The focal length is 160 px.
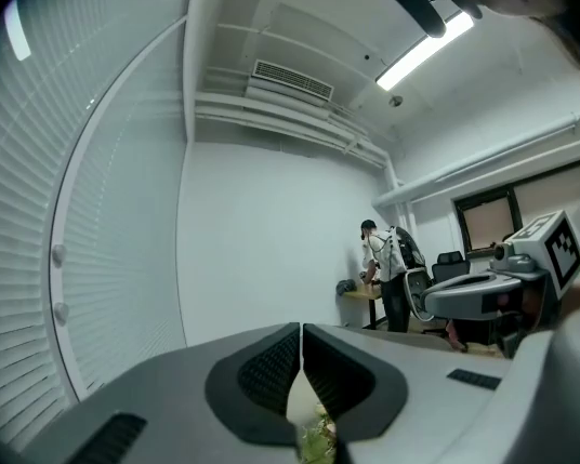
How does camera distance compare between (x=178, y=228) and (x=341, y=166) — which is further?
(x=341, y=166)

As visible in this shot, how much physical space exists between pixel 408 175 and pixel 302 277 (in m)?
2.478

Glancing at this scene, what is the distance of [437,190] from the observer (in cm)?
197.7

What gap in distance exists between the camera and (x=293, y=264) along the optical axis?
176.2 cm

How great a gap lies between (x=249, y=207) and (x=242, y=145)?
856mm

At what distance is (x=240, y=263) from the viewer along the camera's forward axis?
1.524 metres

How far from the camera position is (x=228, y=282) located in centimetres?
142.5

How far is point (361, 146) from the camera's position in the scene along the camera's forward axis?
230.6cm

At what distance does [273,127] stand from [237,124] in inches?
21.90

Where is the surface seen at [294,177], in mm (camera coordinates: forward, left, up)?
(2088, -58, 710)

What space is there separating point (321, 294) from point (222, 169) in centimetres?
183.4

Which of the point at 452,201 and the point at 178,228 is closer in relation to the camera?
the point at 178,228

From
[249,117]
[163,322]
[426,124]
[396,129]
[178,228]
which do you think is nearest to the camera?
[163,322]

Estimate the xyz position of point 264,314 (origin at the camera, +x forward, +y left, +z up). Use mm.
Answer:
(1485, 262, -809)

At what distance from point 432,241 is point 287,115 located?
9.130 ft

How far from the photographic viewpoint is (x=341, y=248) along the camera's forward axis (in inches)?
82.81

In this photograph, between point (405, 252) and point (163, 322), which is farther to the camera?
point (405, 252)

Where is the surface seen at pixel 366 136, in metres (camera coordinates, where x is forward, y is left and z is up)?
(2.212, -1.159, 1.517)

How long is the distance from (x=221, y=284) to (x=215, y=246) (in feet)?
1.193

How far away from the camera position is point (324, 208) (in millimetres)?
2154

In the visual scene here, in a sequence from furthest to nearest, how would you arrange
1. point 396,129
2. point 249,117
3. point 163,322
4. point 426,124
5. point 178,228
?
point 396,129 > point 426,124 > point 249,117 > point 178,228 > point 163,322

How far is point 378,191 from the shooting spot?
2.842 meters

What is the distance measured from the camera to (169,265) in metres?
0.979
